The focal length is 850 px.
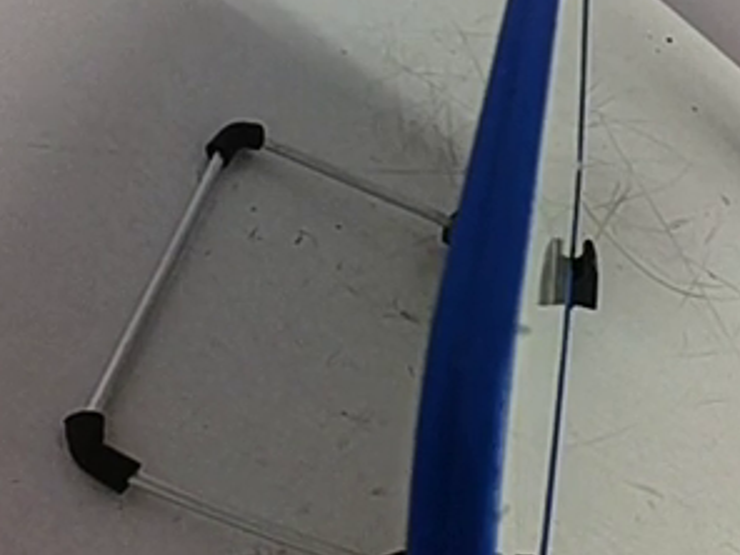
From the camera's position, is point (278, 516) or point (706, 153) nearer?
point (278, 516)

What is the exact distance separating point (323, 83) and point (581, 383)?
0.577ft

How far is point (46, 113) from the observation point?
297mm

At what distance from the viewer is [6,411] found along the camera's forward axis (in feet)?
0.76

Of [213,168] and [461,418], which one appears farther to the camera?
[213,168]

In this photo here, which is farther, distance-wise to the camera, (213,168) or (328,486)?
(213,168)

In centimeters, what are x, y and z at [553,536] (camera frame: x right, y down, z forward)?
(6.5, 9.6, 29.7)

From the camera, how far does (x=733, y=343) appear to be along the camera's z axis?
422mm

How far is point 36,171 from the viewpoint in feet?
0.92

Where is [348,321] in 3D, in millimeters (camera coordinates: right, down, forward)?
(-8, 16, 311)

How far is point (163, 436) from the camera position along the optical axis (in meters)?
0.25

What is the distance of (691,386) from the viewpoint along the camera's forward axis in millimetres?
385

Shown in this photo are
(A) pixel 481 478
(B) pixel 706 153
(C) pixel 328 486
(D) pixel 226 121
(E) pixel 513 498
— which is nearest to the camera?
(A) pixel 481 478

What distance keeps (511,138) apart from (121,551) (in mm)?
197

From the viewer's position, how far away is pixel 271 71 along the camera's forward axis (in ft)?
1.21

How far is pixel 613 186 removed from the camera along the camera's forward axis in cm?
45.1

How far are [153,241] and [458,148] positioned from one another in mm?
170

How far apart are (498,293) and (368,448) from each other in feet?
0.76

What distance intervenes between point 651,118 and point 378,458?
0.34 metres

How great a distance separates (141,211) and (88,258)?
0.03 metres

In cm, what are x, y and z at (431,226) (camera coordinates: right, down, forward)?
(2.6, -2.2, 36.3)

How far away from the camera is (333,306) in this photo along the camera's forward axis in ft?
1.02

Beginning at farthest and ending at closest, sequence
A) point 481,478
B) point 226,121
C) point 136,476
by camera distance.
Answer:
point 226,121
point 136,476
point 481,478
